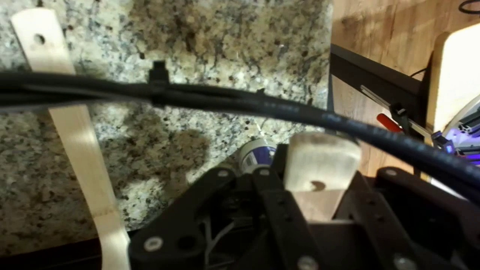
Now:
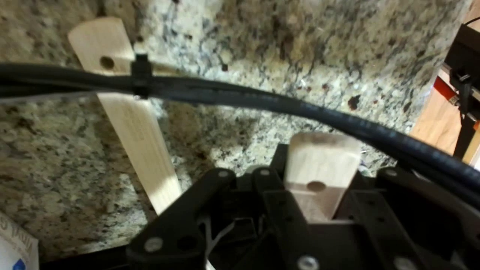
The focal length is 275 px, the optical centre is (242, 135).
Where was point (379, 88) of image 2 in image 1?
[279, 83]
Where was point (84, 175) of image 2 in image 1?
[21, 155]
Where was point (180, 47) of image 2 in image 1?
[103, 36]
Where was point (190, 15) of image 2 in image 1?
[109, 11]
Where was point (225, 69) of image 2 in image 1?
[142, 57]
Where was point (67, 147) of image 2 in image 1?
[6, 123]
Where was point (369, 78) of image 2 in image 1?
[267, 73]
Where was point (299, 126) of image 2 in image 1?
[217, 115]
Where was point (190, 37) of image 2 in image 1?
[111, 29]
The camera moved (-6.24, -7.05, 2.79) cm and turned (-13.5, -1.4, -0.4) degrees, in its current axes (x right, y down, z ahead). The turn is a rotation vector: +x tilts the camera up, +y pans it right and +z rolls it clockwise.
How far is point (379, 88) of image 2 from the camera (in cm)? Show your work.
Match in image 1: (279, 83)
Lens distortion: small
Corrected for the turn = (279, 83) rotated by (13.5, 1.4, 0.4) degrees = (290, 11)
Shift in x = 290 - 379 = -89 px
Pixels from centre = 290 - 242 = 48 px
Depth = (focal length × move right - pixels from centre × move ahead) / shift = (275 × (-6.24) - 48 × 2.79) / (-89) = (-1716 - 133.92) / (-89) = -1849.92 / (-89) = 20.8 cm
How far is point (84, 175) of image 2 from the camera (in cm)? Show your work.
Match in image 1: (21, 155)
Lens distortion: small
Corrected for the turn = (21, 155) rotated by (13.5, 1.4, 0.4) degrees = (30, 88)
Shift in y = 88 - 175 = -87 px
Pixels from centre = 88 - 135 = -47 px
Depth = (focal length × move down - pixels from centre × move ahead) / shift = (275 × (-7.05) - (-47) × 2.79) / (-87) = (-1938.75 - (-131.13)) / (-87) = -1807.62 / (-87) = 20.8 cm
